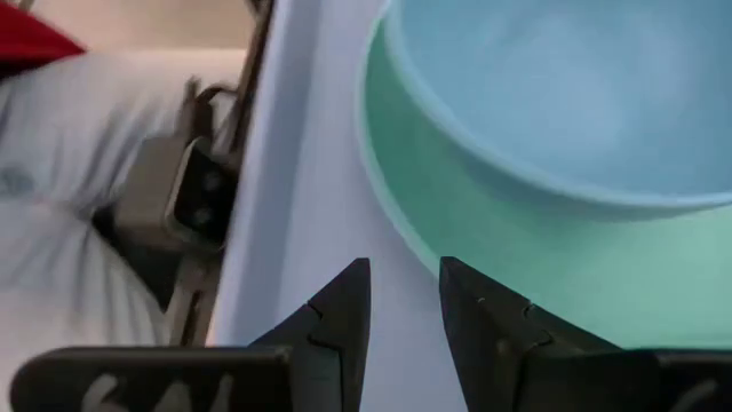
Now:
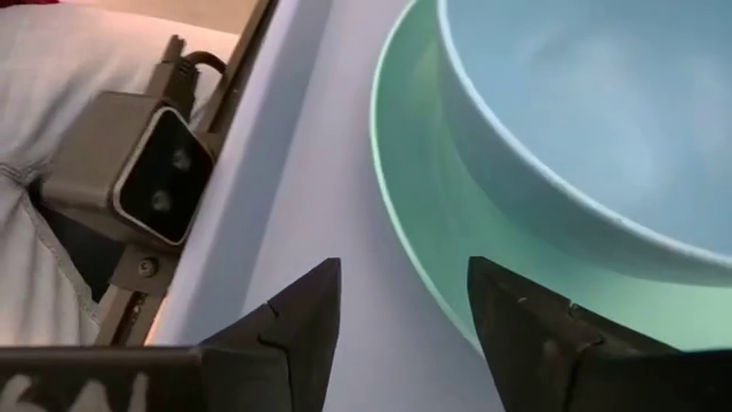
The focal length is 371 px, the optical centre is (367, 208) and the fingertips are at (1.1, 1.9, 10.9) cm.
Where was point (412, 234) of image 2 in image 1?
[416, 221]
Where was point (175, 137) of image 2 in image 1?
[203, 166]
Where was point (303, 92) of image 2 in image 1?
[305, 102]
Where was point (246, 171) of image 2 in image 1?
[265, 180]
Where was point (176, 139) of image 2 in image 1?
[204, 166]
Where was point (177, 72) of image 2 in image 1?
[197, 109]
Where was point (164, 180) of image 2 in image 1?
[201, 200]
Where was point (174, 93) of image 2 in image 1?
[197, 126]
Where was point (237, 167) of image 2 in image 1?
[257, 179]
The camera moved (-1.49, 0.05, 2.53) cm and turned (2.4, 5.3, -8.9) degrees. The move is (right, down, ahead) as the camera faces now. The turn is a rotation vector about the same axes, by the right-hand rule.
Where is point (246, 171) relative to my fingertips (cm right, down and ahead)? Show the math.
Same point in image 1: (265, 180)
Lens distortion: small
With the camera's turn undone = (265, 180) rotated by (-2.4, -5.3, 8.9) degrees = (232, 176)
Parallax in x = 232 − 246 = -14 px
Pixels from centre = 232 − 367 = -135 px
Depth = (focal length × move right − pixels from centre × move ahead) / parallax = (371 × (-1.49) − (-135) × 2.53) / (-14) = (-552.79 − (-341.55)) / (-14) = -211.24 / (-14) = 15.1 cm
Right of the camera = (x − centre x) × depth / focal length = (246 − 367) × 15.1 / 371 = -4.9 cm
Down from the camera = (y − centre y) × depth / focal length = (171 − 208) × 15.1 / 371 = -1.5 cm
Offset = (right, down, depth) − fingertips = (-4.9, -1.5, 15.1) − (1.1, 1.9, 10.9) = (-6.0, -3.4, 4.2) cm
Would the fingertips close on that exact spot? no
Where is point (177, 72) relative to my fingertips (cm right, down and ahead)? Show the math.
Same point in image 1: (197, 109)
Lens distortion: small
With the camera's turn undone = (197, 109) rotated by (-2.4, -5.3, 8.9) degrees = (173, 93)
Parallax in y = 93 − 72 = 21 px
Pixels from centre = 93 − 208 = -115 px
Depth = (focal length × move down − pixels from centre × move ahead) / parallax = (371 × 0.05 − (-115) × 2.53) / 21 = (18.55 − (-290.95)) / 21 = 309.5 / 21 = 14.7 cm
Right of the camera = (x − centre x) × depth / focal length = (177 − 367) × 14.7 / 371 = -7.5 cm
Down from the camera = (y − centre y) × depth / focal length = (72 − 208) × 14.7 / 371 = -5.4 cm
Offset = (right, down, depth) − fingertips = (-7.5, -5.4, 14.7) − (1.1, 1.9, 10.9) = (-8.6, -7.3, 3.8) cm
Would the fingertips close on that exact spot? no
